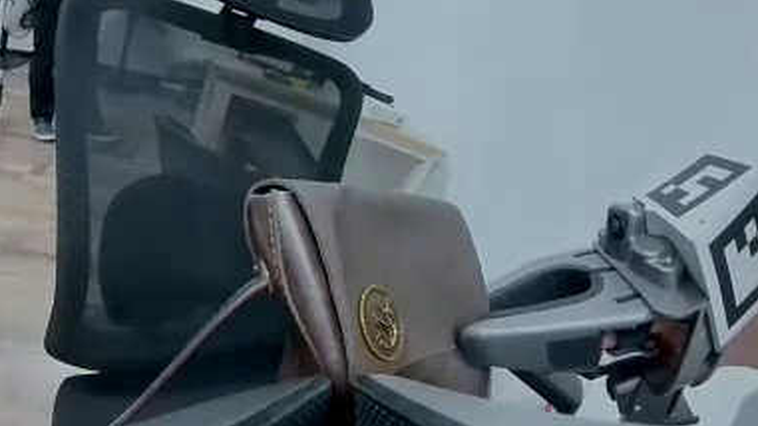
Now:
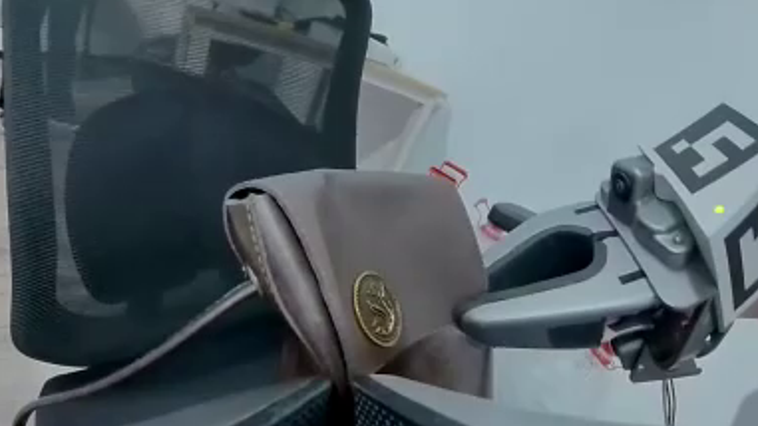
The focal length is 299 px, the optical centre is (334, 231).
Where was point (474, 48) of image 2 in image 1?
[476, 111]
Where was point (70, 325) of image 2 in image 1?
[89, 336]
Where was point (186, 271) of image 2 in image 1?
[183, 306]
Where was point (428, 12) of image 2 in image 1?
[439, 72]
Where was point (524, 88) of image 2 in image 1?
[517, 155]
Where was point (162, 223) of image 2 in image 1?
[169, 269]
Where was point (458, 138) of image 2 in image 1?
[456, 192]
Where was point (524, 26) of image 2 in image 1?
[524, 95]
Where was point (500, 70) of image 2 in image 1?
[497, 135]
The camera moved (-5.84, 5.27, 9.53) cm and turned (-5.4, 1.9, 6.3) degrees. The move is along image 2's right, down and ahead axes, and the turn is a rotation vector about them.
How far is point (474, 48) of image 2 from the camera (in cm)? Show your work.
In image 1: (476, 111)
Lens distortion: too large to triangulate
Depth ≈ 104.1 cm
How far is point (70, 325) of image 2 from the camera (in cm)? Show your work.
In image 1: (89, 336)
Lens distortion: too large to triangulate
Depth ≈ 24.9 cm
